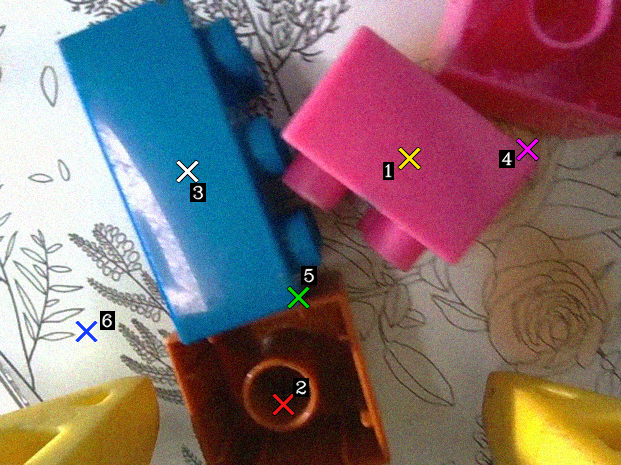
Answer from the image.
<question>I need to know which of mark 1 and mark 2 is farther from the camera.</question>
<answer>Mark 2.</answer>
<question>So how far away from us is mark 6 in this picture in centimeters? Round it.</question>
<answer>About 10 cm.</answer>
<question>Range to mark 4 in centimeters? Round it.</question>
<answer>About 9 cm.</answer>
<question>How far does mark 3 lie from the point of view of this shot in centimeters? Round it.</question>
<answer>About 6 cm.</answer>
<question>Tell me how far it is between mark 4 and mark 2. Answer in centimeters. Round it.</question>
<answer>About 7 cm.</answer>
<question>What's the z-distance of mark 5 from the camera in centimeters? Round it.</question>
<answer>About 7 cm.</answer>
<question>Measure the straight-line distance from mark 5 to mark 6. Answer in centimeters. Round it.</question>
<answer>About 6 cm.</answer>
